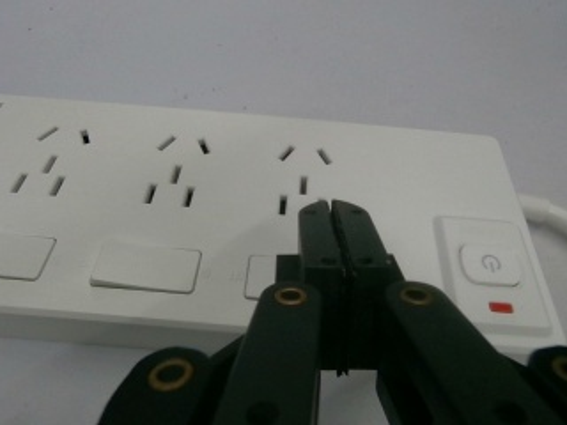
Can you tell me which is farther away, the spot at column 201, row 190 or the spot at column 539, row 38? spot at column 539, row 38
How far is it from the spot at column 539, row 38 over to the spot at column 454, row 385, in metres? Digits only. 0.271
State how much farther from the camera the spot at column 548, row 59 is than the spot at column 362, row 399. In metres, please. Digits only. 0.111
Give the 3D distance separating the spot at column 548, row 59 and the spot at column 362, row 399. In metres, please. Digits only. 0.229
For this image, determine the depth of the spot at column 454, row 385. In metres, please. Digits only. 0.048
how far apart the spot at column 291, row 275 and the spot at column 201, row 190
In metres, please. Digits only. 0.054
